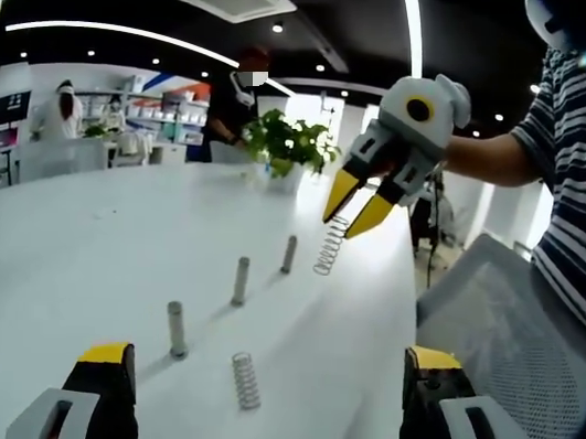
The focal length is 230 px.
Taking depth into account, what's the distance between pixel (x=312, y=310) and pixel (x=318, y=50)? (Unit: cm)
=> Estimated: 461.6cm.
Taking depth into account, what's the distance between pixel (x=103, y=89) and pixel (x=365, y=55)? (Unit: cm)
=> Estimated: 492.4cm.
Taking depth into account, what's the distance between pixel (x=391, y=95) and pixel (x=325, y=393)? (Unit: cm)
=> Estimated: 27.8cm.
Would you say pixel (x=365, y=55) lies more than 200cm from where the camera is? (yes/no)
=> yes
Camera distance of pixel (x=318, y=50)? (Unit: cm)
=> Close to 348.9cm.
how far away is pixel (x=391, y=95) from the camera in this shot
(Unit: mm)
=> 187mm.
